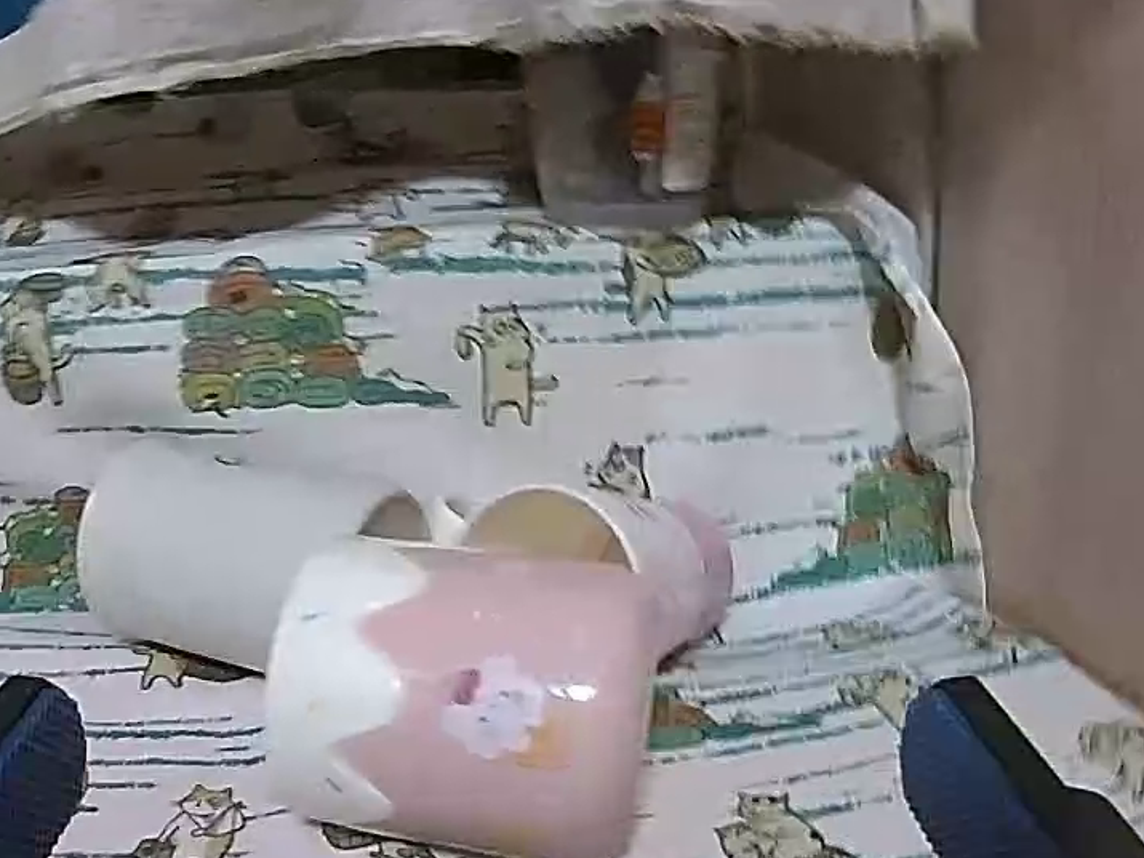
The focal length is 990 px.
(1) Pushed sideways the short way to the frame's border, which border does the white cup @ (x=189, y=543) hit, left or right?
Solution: left
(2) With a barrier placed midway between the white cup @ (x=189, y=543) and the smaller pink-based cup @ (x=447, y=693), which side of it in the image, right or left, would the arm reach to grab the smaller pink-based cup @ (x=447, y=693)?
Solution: right
